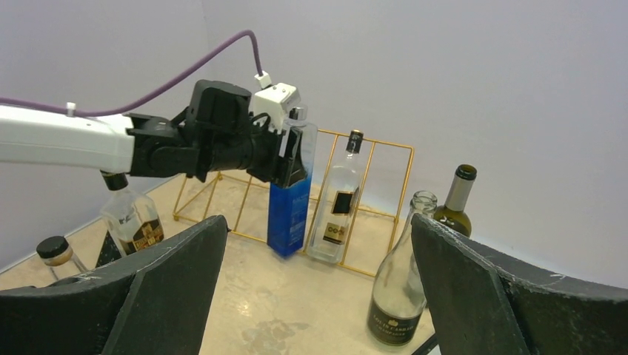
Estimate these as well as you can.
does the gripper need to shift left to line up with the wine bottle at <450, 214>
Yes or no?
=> no
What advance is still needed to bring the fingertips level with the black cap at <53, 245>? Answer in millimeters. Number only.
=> 118
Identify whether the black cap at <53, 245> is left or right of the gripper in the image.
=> left
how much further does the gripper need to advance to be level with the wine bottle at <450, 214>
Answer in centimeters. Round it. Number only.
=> 22
